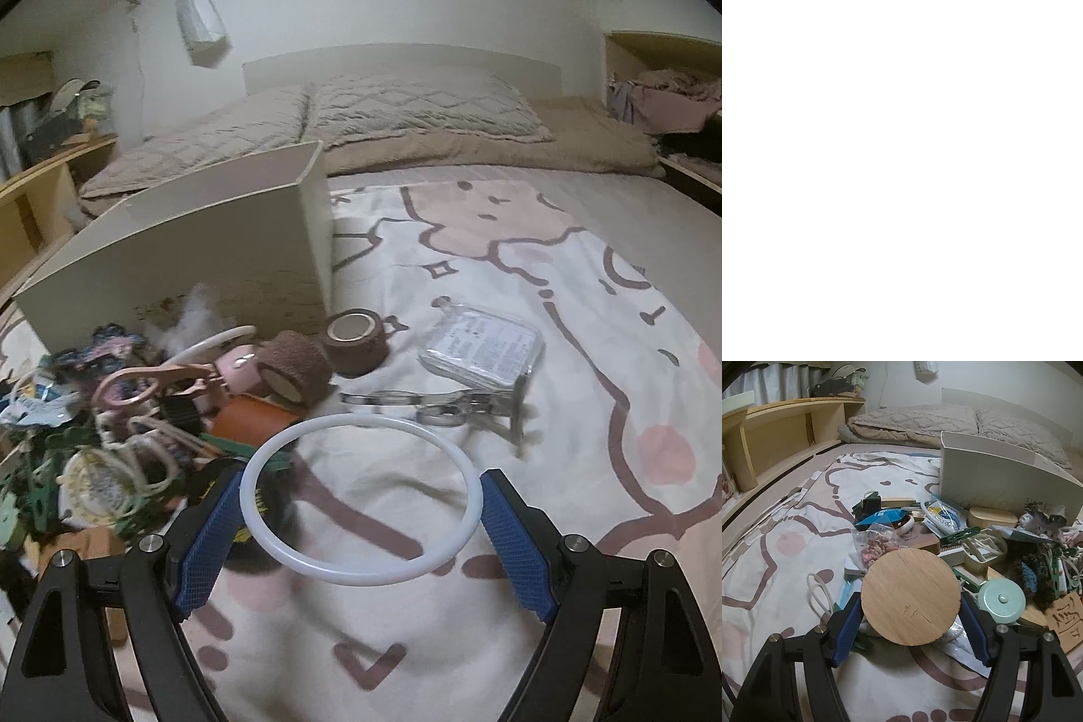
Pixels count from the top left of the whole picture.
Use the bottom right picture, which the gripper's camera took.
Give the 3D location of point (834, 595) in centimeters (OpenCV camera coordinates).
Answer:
(-6.7, 5.2, 15.1)

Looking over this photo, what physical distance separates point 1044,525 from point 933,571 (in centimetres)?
16.8

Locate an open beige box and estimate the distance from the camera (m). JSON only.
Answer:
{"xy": [1003, 483], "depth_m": 0.217}

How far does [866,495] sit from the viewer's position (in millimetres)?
316

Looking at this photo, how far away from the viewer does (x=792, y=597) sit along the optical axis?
141 millimetres

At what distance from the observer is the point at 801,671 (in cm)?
9.0

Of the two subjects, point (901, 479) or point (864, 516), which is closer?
point (864, 516)

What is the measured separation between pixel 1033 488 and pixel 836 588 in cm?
30.9

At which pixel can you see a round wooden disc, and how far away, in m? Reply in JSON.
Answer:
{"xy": [910, 597], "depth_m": 0.101}

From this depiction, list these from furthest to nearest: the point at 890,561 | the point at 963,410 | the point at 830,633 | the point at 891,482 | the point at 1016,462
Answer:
the point at 963,410 → the point at 891,482 → the point at 1016,462 → the point at 890,561 → the point at 830,633

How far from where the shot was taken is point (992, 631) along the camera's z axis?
66mm

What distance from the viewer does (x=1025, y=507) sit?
0.231 metres

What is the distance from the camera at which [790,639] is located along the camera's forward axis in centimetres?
6.4

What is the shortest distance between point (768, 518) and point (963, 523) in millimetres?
342

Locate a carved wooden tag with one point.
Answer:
(1068, 620)

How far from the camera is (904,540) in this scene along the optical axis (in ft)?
0.616

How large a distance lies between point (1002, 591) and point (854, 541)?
15.5 cm

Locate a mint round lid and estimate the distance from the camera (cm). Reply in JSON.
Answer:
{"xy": [1002, 601], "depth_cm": 12.6}

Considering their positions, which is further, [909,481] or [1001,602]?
[909,481]

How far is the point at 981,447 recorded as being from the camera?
1.286 ft

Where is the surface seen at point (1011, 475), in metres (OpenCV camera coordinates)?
(0.161, -0.102, 0.204)
